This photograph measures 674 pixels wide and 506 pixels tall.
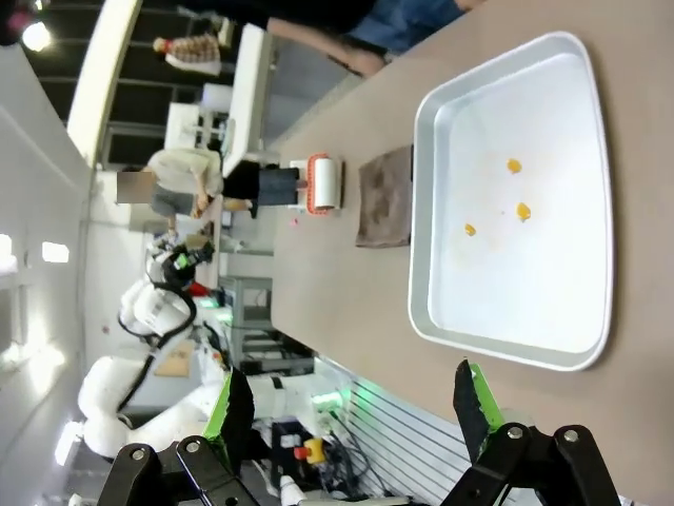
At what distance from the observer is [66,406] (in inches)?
139.10

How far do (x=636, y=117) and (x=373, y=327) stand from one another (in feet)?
1.74

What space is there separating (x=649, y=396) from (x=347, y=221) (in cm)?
63.3

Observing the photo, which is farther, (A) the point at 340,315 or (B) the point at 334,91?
(B) the point at 334,91

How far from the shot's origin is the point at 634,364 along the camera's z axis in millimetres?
268

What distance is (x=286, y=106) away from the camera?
3.69 meters

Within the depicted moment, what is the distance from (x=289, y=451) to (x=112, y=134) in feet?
16.91

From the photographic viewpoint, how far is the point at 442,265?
52.1cm

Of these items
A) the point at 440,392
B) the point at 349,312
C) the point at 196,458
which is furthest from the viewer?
the point at 349,312

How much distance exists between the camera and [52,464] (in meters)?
2.70

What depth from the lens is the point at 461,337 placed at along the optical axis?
45.9 cm

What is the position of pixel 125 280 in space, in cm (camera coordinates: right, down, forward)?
(-307.7, 29.1, 504.7)

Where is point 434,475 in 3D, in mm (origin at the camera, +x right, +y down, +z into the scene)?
(198, 436, 684)

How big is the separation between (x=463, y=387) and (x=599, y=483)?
2.39 inches

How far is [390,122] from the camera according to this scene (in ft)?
2.17

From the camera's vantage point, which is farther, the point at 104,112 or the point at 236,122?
the point at 104,112

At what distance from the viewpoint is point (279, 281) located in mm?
1162

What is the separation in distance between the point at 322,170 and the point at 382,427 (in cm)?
60.4

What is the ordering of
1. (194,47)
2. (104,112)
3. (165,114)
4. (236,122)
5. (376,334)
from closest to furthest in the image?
(376,334)
(236,122)
(194,47)
(104,112)
(165,114)

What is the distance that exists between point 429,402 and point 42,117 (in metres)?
3.79

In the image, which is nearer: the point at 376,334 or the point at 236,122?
the point at 376,334

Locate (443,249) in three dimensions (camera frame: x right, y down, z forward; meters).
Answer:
(0.148, -0.016, 0.520)

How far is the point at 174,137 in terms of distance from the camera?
475.2 centimetres
